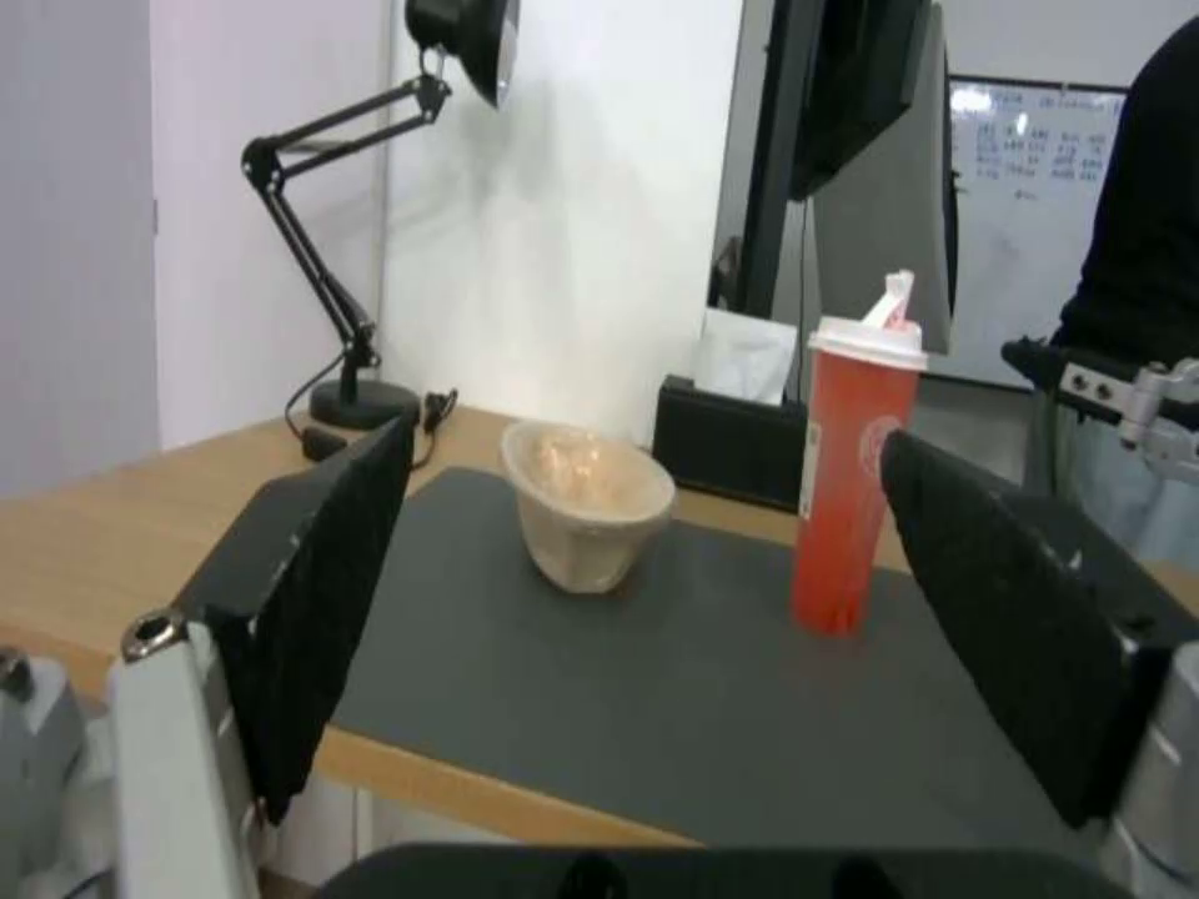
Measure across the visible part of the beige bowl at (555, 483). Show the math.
Real size ~ 14.2 cm
Endpoints: (502, 441), (640, 550)
Apparent size = sqrt((640 - 502)**2 + (550 - 441)**2) = 176 px
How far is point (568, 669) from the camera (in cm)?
39.9
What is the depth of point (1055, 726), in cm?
8.6
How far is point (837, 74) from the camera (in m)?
0.892
